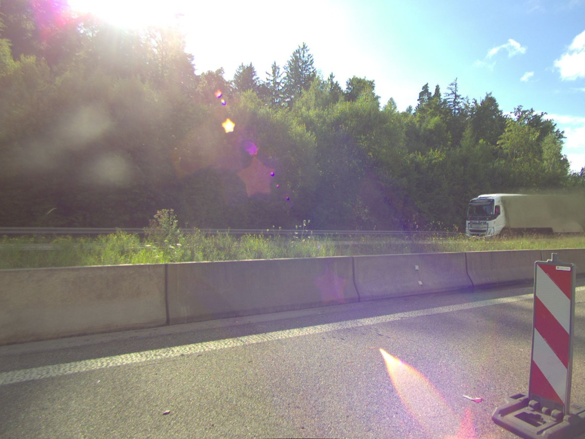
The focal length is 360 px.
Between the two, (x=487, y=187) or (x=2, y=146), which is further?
(x=487, y=187)

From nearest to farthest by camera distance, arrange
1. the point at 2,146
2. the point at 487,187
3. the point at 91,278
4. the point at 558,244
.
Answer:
1. the point at 91,278
2. the point at 558,244
3. the point at 2,146
4. the point at 487,187

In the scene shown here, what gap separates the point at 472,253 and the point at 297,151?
76.2 ft

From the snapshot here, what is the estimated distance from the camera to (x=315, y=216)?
32.7 m

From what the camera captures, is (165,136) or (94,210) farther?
(165,136)

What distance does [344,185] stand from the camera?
113ft

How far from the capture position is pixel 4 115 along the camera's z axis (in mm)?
20428

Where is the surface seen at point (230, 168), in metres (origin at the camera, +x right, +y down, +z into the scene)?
(-4.75, -3.77, 27.91)

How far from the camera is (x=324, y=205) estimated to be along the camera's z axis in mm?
35093

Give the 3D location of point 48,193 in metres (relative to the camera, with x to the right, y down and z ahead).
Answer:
(-14.97, -1.52, 22.62)

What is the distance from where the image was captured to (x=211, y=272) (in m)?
5.72

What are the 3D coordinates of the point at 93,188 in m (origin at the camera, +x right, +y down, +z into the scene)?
(-12.64, -1.90, 23.31)

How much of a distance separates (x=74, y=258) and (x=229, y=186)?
75.4 ft

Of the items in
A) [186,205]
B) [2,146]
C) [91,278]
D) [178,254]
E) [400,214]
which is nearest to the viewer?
[91,278]

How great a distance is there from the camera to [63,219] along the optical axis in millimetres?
23386

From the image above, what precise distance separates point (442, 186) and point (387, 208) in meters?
8.77

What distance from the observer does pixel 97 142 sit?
23110 millimetres

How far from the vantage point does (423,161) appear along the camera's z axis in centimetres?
4381

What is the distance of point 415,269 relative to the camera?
26.0ft

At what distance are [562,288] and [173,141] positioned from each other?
80.5 feet

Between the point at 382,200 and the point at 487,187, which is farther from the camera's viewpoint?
the point at 487,187

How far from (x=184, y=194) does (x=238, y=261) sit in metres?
21.7

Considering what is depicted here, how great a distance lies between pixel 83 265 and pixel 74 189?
840 inches
